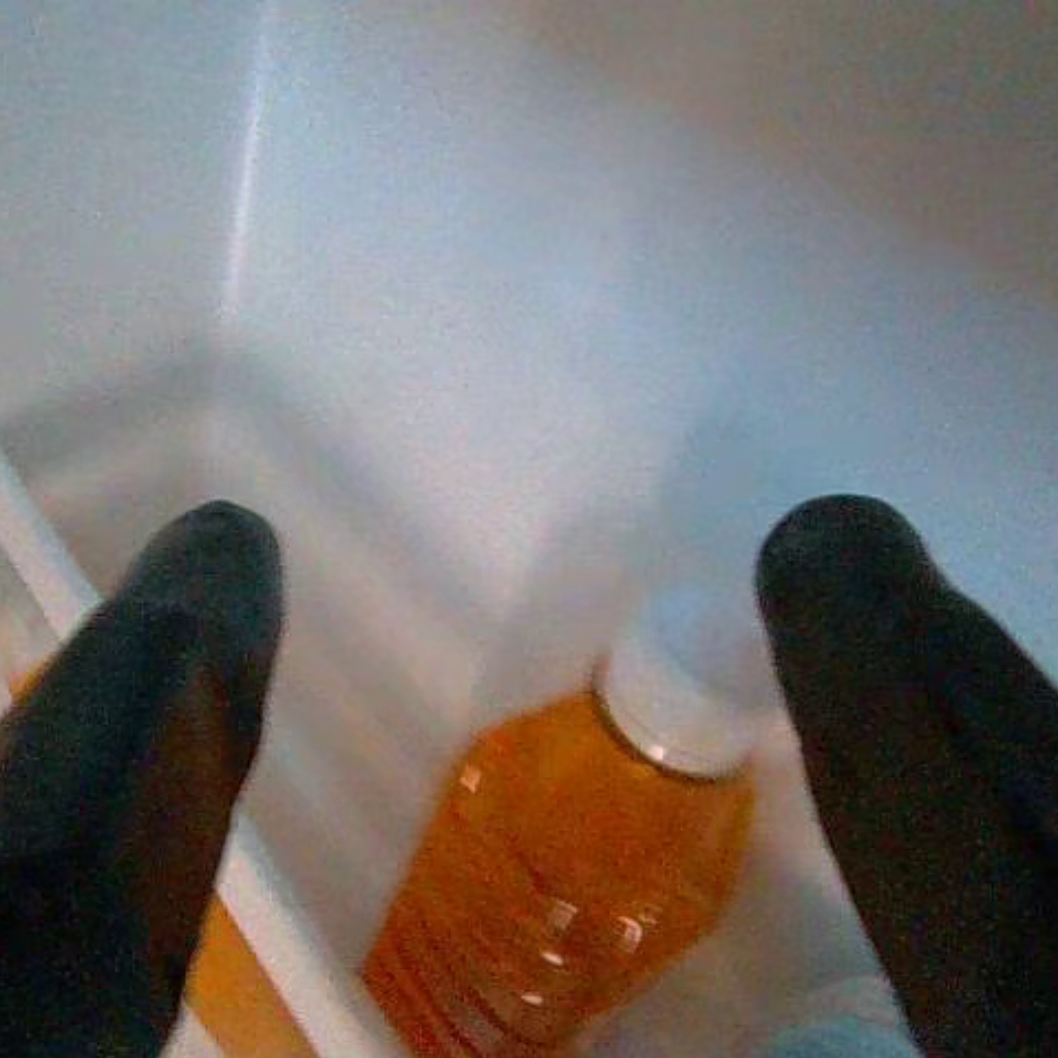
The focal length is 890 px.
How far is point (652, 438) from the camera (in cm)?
17.6
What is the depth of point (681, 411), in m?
0.17
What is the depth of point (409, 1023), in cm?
18.0
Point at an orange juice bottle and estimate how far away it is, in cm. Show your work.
Position in the image: (568, 871)
Edges: (489, 729), (684, 949)
Apparent size = √((684 − 489)² + (949 − 729)²) = 294 px
Real size ≈ 5.2 cm
Distance = focal length × real size / apparent size = 890 × 5.2 / 294 = 15.7 cm
